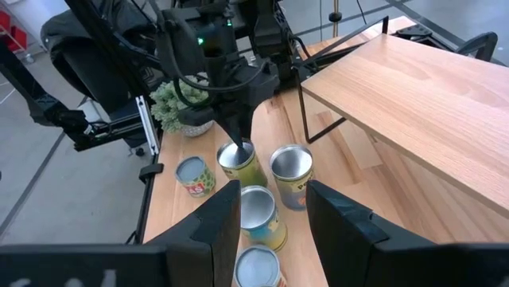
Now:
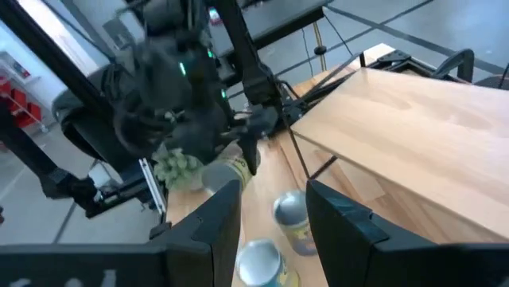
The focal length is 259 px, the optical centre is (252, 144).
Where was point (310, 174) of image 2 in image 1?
[310, 136]
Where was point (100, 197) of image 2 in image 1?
[91, 131]
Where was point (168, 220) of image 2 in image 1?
[160, 161]
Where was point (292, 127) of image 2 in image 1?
[302, 84]
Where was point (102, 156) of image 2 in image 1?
[92, 94]
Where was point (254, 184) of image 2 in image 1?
[252, 138]
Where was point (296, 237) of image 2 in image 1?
[289, 190]
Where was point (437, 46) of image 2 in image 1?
[449, 33]
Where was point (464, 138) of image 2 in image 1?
[477, 114]
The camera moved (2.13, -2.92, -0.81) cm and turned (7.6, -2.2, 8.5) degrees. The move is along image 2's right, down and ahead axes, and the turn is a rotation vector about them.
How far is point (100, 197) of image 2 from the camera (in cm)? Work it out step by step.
Same point in image 1: (91, 131)
Lens distortion: small
Corrected for the turn = (91, 131) rotated by (-7.6, 2.2, -8.5) degrees = (106, 188)
Parallax in y = 188 - 197 = -9 px, too small to triangulate
Depth by eye ≈ 78.7 cm
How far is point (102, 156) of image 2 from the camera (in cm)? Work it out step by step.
Same point in image 1: (92, 94)
Lens distortion: small
Corrected for the turn = (92, 94) rotated by (-7.6, 2.2, -8.5) degrees = (104, 152)
Parallax in y = 152 - 156 = -4 px, too small to triangulate
Depth by eye ≈ 162.7 cm
